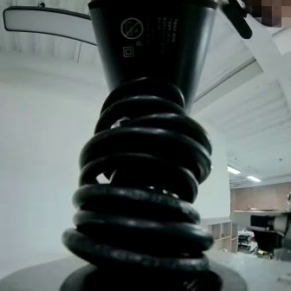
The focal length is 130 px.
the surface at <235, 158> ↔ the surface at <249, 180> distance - 1.73 m
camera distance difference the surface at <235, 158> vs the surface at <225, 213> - 1.44 m
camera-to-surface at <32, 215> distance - 0.64 m
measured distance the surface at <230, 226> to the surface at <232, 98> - 1.76 m
